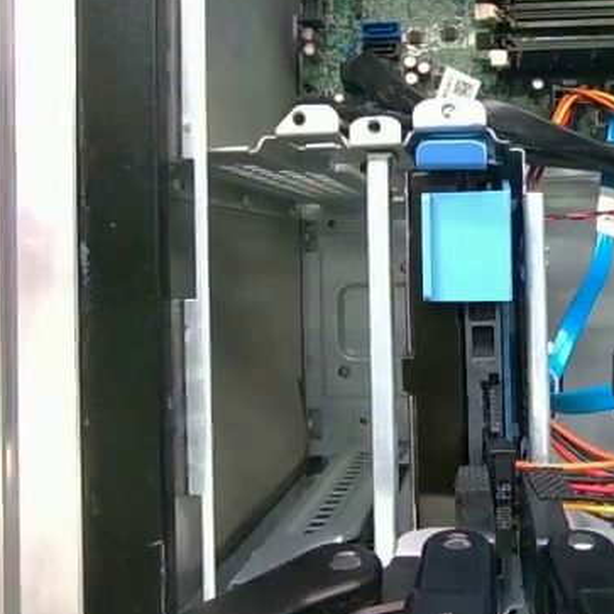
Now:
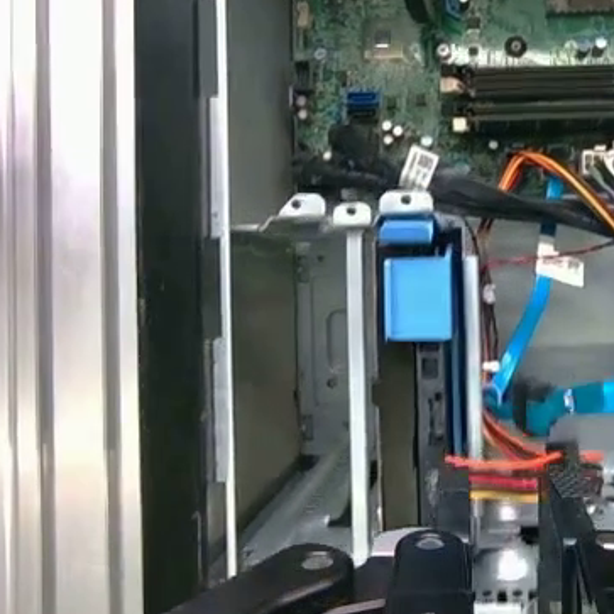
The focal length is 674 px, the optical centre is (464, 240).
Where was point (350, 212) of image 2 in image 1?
[373, 128]
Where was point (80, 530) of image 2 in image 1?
[50, 543]
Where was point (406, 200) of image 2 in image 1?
[450, 111]
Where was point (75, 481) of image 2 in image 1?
[44, 485]
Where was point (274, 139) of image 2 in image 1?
[274, 76]
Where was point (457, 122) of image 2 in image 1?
[495, 55]
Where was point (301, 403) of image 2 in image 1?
[308, 394]
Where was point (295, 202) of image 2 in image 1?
[298, 114]
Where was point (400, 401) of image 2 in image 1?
[442, 386]
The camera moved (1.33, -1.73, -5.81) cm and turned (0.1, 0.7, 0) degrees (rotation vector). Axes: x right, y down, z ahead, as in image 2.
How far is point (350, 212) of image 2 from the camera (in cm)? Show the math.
In image 1: (373, 128)
Lens distortion: small
With the camera's turn undone = (373, 128) rotated by (-0.1, -0.7, 0) degrees = (365, 129)
Shift in y = 129 - 212 = -83 px
Pixels from centre = 129 - 240 = -111 px
Depth = (focal length * move down - pixels from centre * move ahead) / shift = (674 * (-1.73) - (-111) * (-5.81)) / (-83) = (-1166.02 - 644.91) / (-83) = -1810.93 / (-83) = 21.8 cm
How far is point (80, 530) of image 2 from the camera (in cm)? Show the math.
In image 1: (50, 543)
Lens distortion: too large to triangulate
Depth ≈ 38.1 cm
